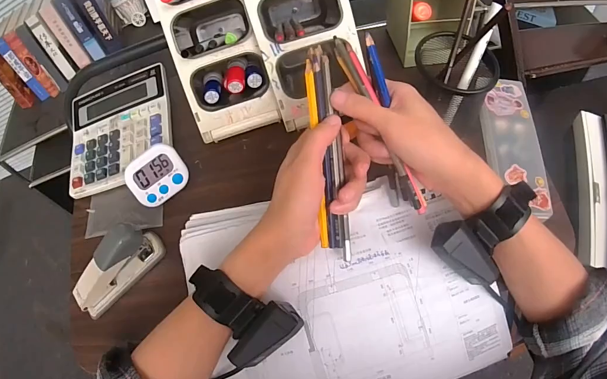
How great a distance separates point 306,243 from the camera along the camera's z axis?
301 mm

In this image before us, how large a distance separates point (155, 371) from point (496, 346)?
311mm

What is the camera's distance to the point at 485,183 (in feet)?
0.89

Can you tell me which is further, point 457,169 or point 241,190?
point 241,190

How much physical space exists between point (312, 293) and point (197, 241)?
123 mm

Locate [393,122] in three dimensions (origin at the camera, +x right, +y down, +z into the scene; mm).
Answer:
(72, -54, 282)

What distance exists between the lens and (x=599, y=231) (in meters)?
0.37

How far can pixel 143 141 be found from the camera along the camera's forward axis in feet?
1.34

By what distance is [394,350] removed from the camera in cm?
29.8

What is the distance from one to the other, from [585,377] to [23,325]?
5.370ft

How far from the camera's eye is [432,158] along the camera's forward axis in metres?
0.28

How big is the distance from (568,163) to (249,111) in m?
0.52

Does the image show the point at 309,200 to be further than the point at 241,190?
No

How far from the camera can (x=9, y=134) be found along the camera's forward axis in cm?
77.6

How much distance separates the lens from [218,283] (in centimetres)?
28.1

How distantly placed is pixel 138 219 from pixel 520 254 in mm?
392

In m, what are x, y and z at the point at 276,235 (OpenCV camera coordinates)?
(-0.022, 0.036, 0.285)

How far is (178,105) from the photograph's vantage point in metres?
0.45

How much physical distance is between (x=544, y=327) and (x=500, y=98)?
0.26 m

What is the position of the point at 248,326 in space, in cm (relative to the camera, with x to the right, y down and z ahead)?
(-4.6, 11.5, 28.5)
